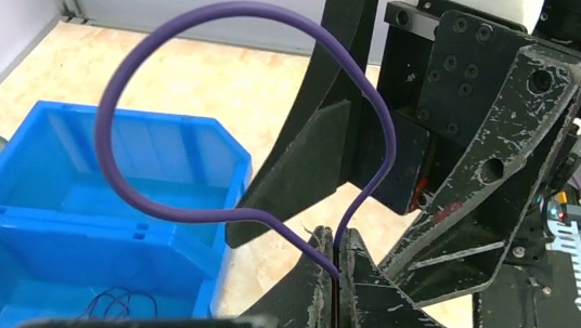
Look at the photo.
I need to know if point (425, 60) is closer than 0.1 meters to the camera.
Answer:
no
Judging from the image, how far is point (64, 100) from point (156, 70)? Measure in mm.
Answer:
139 millimeters
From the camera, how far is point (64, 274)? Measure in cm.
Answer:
50.6 centimeters
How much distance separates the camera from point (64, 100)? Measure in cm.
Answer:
72.5 centimeters
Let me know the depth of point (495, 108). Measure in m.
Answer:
0.157 meters
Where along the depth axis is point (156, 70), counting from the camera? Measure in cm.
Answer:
76.5 centimeters
